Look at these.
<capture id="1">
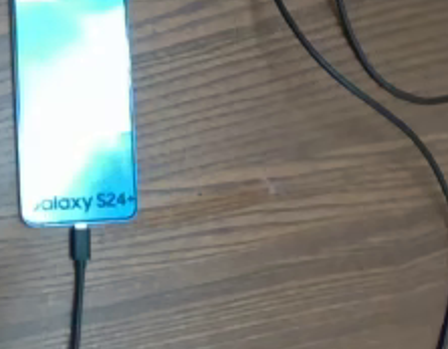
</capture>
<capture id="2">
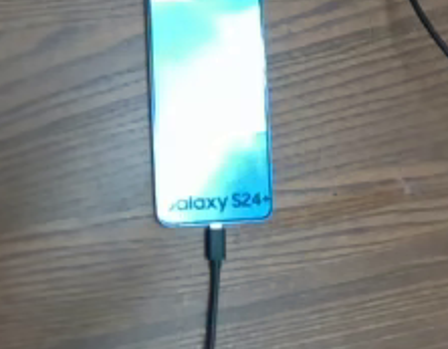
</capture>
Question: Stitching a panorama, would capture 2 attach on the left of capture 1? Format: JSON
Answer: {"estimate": "yes"}

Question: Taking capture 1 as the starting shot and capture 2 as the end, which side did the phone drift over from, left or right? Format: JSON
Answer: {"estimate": "left"}

